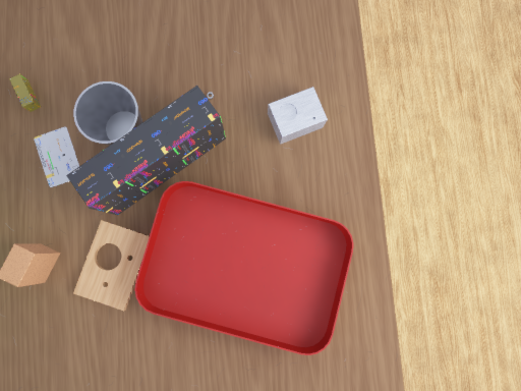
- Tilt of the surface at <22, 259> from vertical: 90 deg
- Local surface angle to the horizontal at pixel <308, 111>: 1 deg
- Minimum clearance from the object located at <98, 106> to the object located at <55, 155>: 5 centimetres
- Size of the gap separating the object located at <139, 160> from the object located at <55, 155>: 3 centimetres
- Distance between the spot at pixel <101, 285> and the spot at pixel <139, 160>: 22 centimetres
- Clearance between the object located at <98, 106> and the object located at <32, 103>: 10 centimetres
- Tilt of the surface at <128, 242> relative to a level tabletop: 0 deg
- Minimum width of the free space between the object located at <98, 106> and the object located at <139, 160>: 1 centimetre
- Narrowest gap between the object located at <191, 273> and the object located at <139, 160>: 2 centimetres
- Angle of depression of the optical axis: 83 deg
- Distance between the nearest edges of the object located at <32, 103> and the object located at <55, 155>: 4 centimetres
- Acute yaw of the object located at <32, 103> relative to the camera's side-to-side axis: 62 deg
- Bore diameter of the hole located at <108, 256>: 4 centimetres
